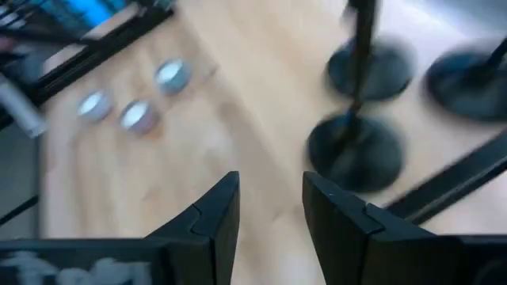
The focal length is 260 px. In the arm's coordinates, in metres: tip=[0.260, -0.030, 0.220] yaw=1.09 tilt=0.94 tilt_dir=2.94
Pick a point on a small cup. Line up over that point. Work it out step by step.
Small cup: at (139, 115)
Going straight down, the gripper lands at: (331, 252)
Gap right in the image ≈ -0.293 m
Gap up in the image ≈ 0.229 m
Image right, in the arm's axes = (cos(yaw), sin(yaw)) = (cos(1.09), sin(1.09)) = (0.462, 0.887)
Image up, in the arm's axes = (-sin(yaw), cos(yaw)) = (-0.887, 0.462)
Move = gap right × image right + gap up × image up = -0.293 × (0.462, 0.887) + 0.229 × (-0.887, 0.462) = (-0.338, -0.154) m
Goal = tip + move = (0.260, -0.030) + (-0.338, -0.154) = (-0.078, -0.184) m
Length of the move = √((-0.338)² + (-0.154)²) = 0.371 m
Lined up before the move (within 0.02 m)? 0.371 ≥ 0.02, so no
